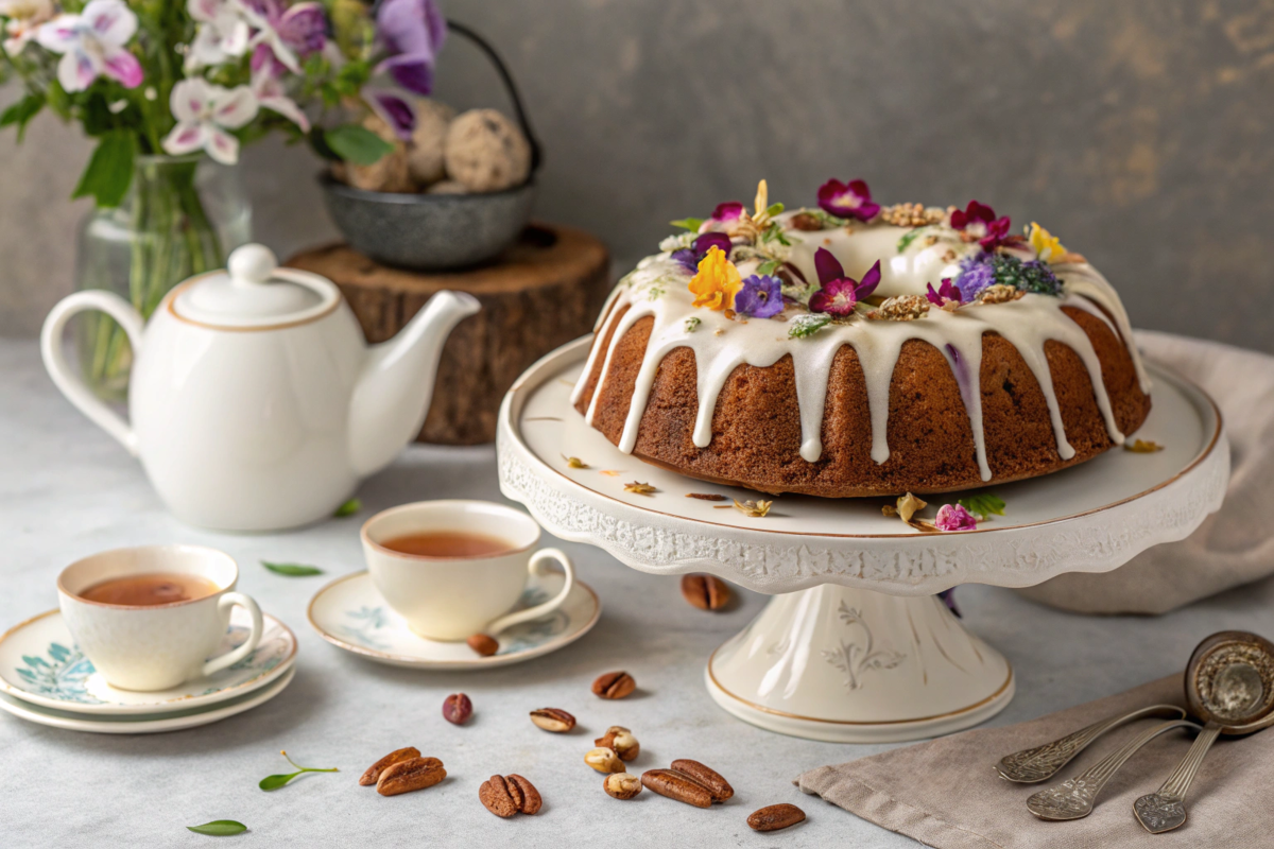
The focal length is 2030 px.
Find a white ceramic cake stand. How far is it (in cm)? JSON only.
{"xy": [859, 557], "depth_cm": 83.6}
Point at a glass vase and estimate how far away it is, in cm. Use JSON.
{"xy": [154, 250], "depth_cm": 120.6}
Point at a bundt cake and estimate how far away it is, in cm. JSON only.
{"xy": [862, 349], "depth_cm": 86.9}
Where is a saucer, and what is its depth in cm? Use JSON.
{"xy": [406, 648], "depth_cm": 97.4}
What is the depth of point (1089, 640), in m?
1.03
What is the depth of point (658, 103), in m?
1.38
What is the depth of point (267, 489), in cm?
110.4
